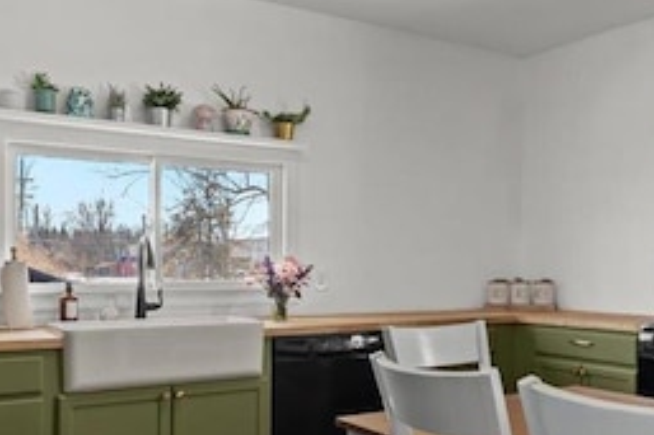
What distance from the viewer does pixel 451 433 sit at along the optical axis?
148 cm

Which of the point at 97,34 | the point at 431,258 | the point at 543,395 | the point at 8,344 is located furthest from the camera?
the point at 431,258

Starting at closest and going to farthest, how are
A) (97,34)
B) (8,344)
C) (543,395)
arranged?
(543,395) < (8,344) < (97,34)

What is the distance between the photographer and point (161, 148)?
393 centimetres

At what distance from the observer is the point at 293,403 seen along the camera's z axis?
3.60 metres

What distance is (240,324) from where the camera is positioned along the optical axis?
3.46 meters

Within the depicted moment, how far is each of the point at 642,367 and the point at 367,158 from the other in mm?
1898

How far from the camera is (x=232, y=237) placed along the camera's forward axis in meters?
4.12

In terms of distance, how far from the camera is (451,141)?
4.79 m

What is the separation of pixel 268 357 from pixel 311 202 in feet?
3.36

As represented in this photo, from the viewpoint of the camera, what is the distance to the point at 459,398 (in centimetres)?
144

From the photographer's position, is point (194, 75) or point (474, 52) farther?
point (474, 52)

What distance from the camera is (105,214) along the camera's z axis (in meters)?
3.83

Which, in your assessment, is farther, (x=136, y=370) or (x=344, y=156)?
(x=344, y=156)

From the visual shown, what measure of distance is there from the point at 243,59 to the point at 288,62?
253 mm

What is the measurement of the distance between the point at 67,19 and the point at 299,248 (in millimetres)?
1506

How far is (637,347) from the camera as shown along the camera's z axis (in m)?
3.44

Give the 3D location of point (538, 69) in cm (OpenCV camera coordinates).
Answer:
(135, -93, 495)

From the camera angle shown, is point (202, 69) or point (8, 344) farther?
point (202, 69)

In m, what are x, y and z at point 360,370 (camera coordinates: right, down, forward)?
(0.17, 0.73, 3.74)

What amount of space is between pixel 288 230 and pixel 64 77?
126cm

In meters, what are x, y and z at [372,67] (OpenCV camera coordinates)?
(0.28, -0.84, 4.54)

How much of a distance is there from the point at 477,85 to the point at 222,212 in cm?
184
